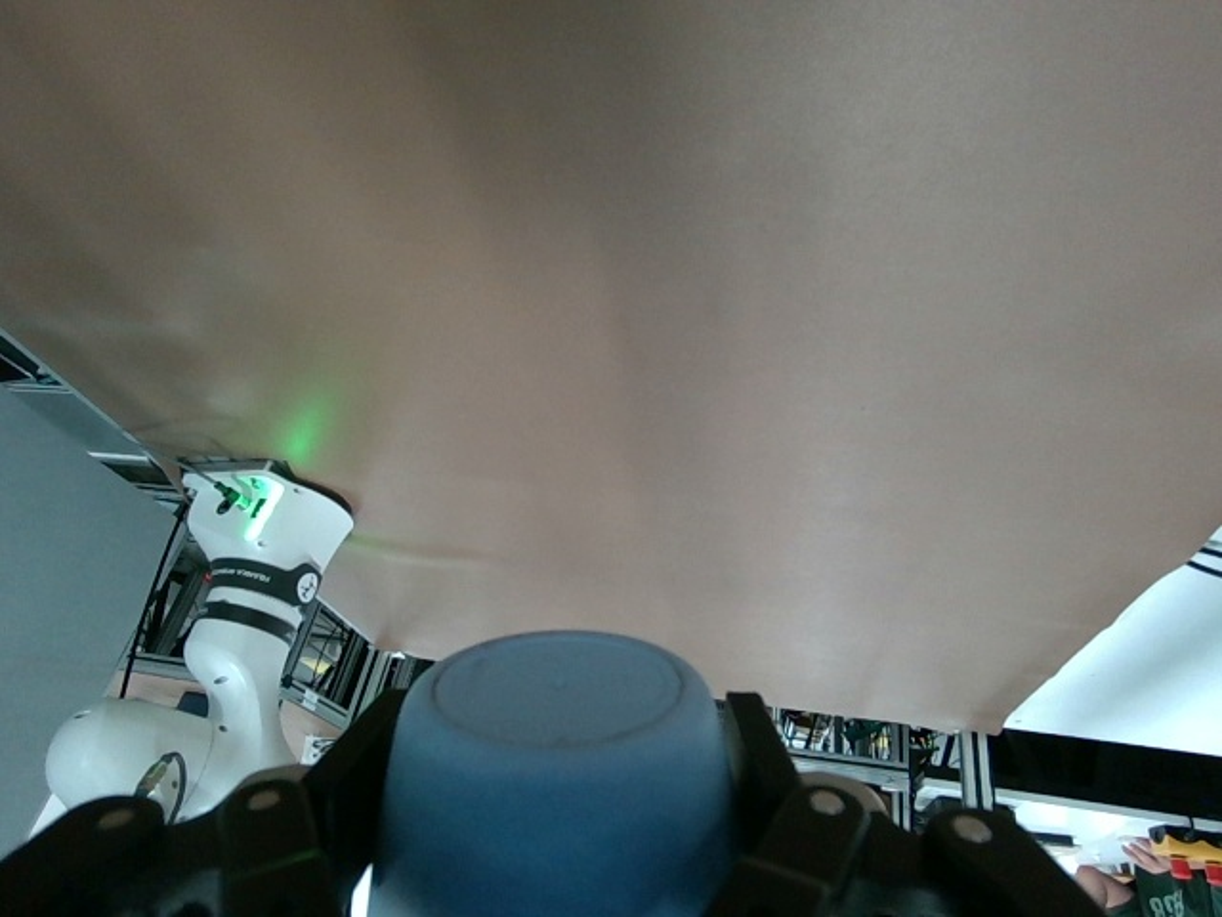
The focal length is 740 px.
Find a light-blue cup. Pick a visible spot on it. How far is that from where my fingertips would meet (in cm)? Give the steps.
Where the fingertips would meet: pixel (570, 747), depth ≈ 16.4 cm
Light-blue cup: pixel (558, 774), depth ≈ 10.9 cm
Forward = object depth − fingertip depth = 10.9 − 16.4 = -5.5 cm
Right of the fingertips ≈ 0.2 cm
Down from the fingertips ≈ -1.7 cm
Straight-line distance = √(forward² + right² + down²) = √((-5.5)² + 0.2² + (-1.7)²) = 5.8 cm
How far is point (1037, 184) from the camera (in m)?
0.418
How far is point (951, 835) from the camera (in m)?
0.102
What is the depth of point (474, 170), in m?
0.476
